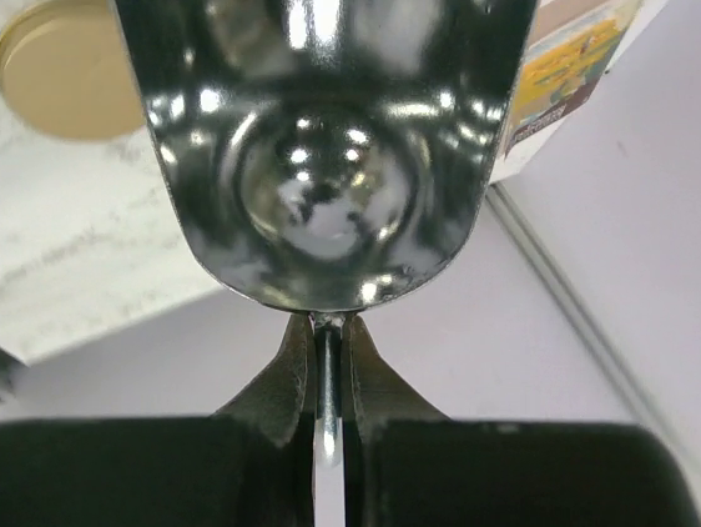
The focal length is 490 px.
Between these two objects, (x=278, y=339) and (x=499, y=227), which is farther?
(x=499, y=227)

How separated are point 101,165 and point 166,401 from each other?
365 mm

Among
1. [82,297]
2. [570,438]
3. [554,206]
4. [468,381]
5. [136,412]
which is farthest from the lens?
[554,206]

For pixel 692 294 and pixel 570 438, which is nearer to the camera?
pixel 570 438

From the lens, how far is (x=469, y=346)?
695 millimetres

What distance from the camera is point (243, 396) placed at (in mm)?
87

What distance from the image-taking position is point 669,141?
551 millimetres

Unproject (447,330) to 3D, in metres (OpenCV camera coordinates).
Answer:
(0.137, 0.094, 0.698)

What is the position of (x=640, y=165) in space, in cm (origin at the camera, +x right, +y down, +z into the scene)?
(34.9, -11.8, 58.9)

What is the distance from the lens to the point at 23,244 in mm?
335

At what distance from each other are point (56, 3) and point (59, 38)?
0.046 ft

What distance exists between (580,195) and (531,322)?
19.6 centimetres

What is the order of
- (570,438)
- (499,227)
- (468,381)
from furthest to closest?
(499,227) > (468,381) > (570,438)

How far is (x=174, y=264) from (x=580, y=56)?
432mm

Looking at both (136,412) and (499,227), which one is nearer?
(136,412)

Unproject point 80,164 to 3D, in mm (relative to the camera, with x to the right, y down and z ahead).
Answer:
(-168, -62, 297)

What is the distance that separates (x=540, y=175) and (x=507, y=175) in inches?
1.90

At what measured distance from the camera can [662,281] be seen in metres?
0.617

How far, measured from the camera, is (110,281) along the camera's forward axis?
0.440 meters

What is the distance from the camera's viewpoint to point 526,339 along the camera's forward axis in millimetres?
717

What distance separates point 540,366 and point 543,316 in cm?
7.8

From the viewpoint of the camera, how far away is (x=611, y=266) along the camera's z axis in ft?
2.216

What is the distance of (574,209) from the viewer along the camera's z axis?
0.698 m
